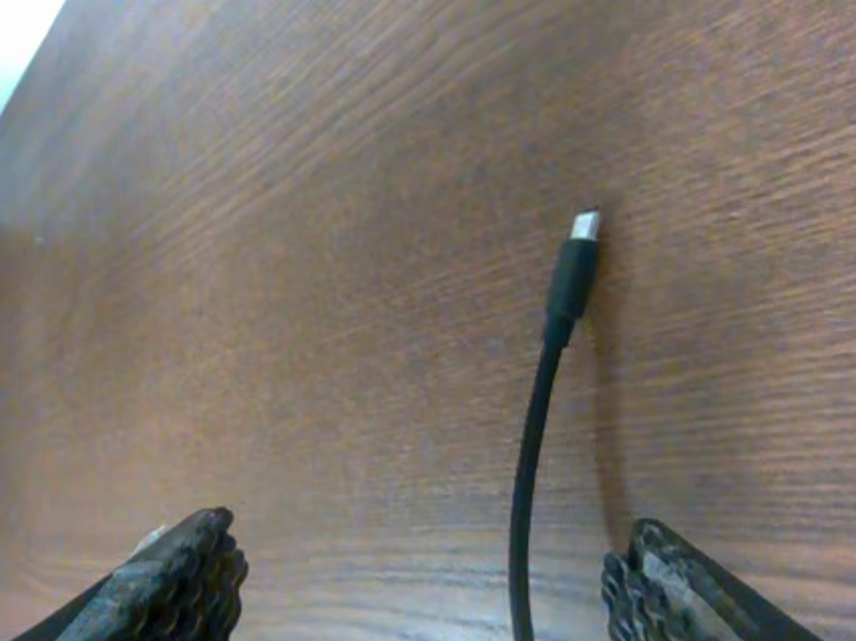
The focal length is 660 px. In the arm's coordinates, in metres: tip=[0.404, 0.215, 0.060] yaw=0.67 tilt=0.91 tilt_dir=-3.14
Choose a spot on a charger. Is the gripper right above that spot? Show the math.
Charger: pixel (539, 431)
Going straight down, the gripper lands at: (655, 484)
Gap right in the image ≈ -0.026 m
Gap up in the image ≈ 0.010 m
Image right, in the arm's axes = (cos(yaw), sin(yaw)) = (cos(0.67), sin(0.67)) = (0.784, 0.621)
Image up, in the arm's axes = (-sin(yaw), cos(yaw)) = (-0.621, 0.784)
Move = gap right · image right + gap up · image up = -0.026 · (0.784, 0.621) + 0.010 · (-0.621, 0.784) = (-0.027, -0.008) m
Target = tip + move = (0.404, 0.215) + (-0.027, -0.008) = (0.377, 0.207) m
Length of the move = √((-0.027)² + (-0.008)²) = 0.028 m
Lined up (within 0.02 m)? 0.028 ≥ 0.02, so no
